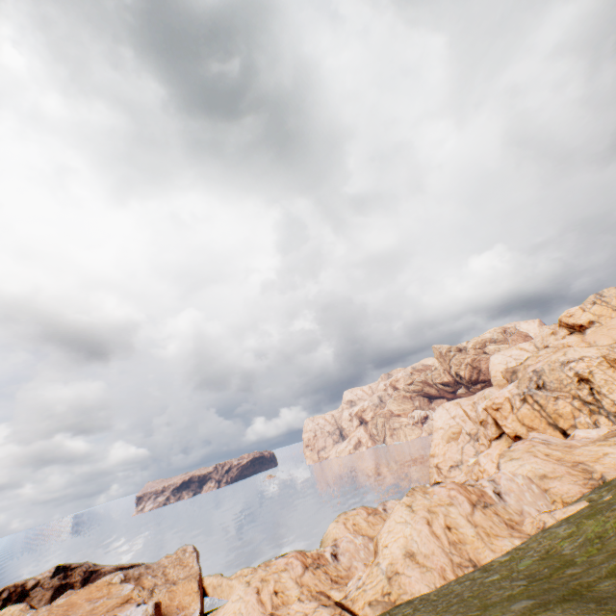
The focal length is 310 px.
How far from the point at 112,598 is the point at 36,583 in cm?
5285

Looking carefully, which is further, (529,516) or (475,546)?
(529,516)

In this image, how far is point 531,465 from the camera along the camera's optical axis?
33.2 meters

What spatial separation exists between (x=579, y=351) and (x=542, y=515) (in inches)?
1616

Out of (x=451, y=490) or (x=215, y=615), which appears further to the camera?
(x=215, y=615)

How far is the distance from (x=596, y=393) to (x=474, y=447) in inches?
1293

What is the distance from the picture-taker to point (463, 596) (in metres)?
17.0

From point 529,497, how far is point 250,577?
2714 centimetres

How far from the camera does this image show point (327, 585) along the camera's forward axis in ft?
88.7

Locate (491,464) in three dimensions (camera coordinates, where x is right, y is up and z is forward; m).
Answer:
(34.86, -29.74, 58.56)

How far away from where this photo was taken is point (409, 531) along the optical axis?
24750mm

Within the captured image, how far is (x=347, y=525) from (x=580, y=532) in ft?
118

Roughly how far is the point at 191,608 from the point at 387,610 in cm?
4579

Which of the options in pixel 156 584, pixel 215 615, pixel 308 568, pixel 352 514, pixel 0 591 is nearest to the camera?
pixel 308 568

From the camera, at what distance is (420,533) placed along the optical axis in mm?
24266

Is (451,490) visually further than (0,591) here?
No

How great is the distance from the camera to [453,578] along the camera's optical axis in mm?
21422

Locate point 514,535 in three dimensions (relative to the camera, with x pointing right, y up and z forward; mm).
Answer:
(16098, -17749, 24016)

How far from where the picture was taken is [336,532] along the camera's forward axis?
1841 inches

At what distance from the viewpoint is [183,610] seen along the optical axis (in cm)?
4838

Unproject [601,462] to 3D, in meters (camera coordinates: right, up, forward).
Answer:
(30.06, -15.85, 31.59)

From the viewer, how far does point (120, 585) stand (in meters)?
43.2

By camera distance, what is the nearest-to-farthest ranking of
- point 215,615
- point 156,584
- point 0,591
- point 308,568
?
point 308,568, point 215,615, point 156,584, point 0,591
